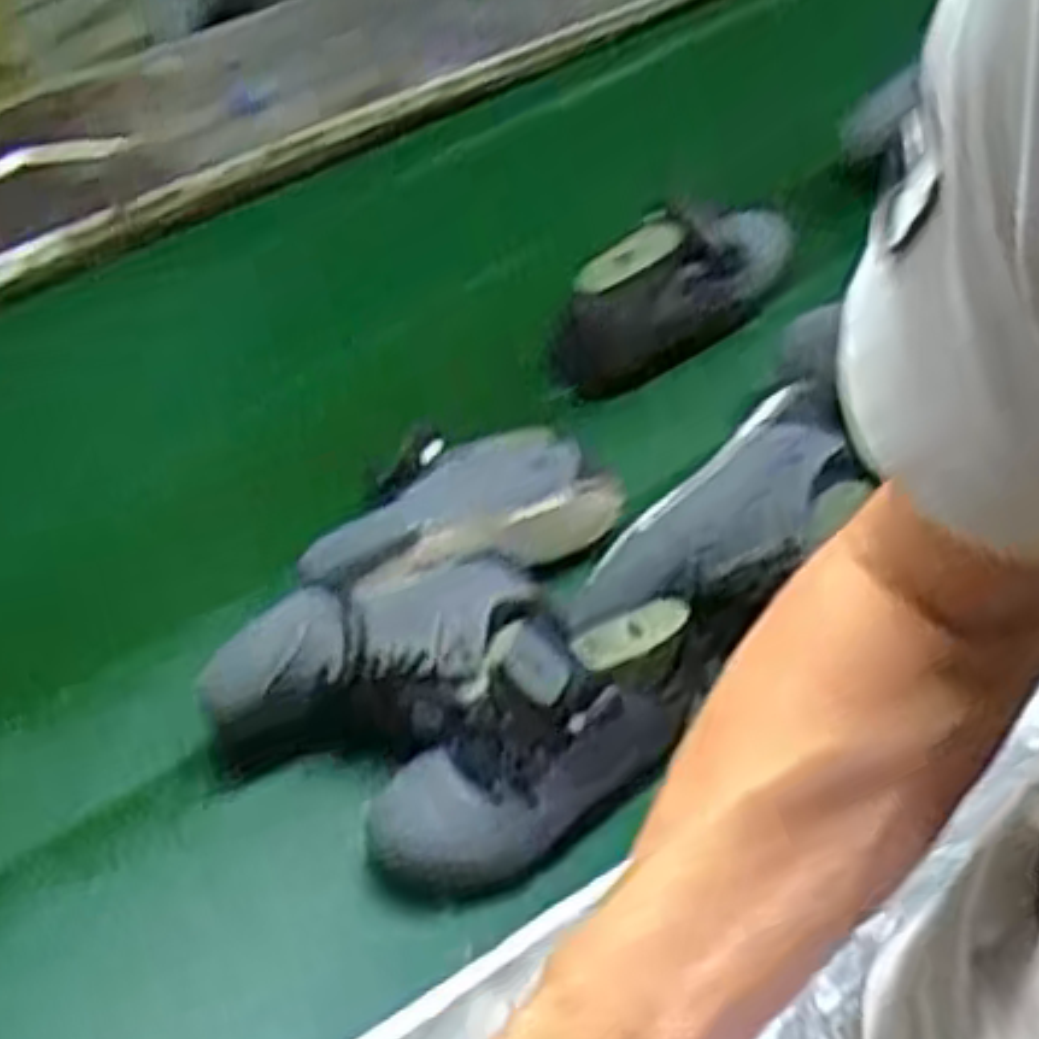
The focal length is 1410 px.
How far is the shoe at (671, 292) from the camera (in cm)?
119.5
